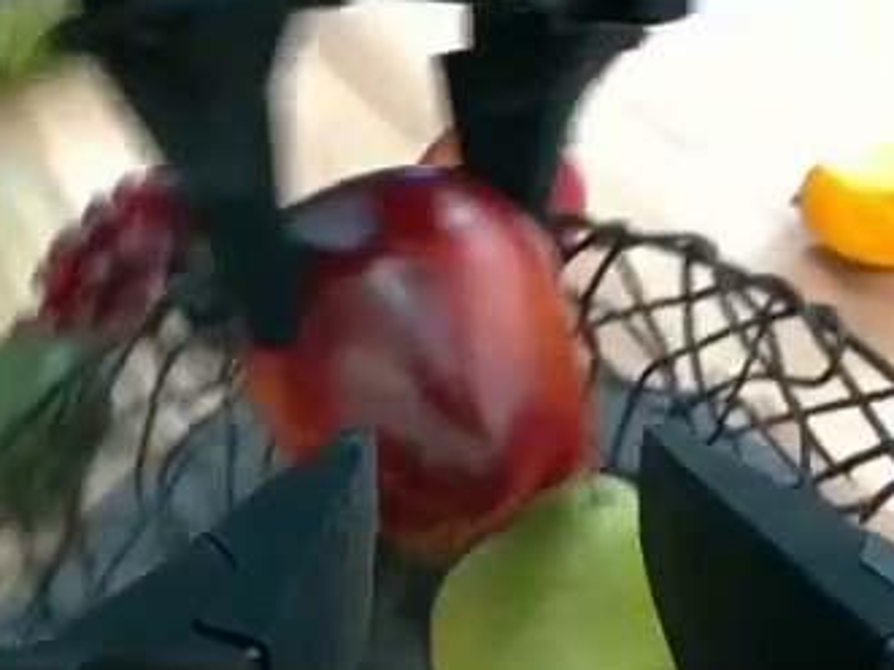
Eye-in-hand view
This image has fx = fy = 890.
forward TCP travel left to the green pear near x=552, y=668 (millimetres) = 88
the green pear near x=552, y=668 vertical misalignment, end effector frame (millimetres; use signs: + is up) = -108
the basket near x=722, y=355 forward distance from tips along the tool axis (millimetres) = 268
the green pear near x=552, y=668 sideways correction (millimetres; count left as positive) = -17
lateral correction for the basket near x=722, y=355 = right
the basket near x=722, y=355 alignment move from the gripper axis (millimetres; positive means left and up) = [-111, -93]
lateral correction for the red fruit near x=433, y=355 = left
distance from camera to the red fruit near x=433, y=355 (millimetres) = 173
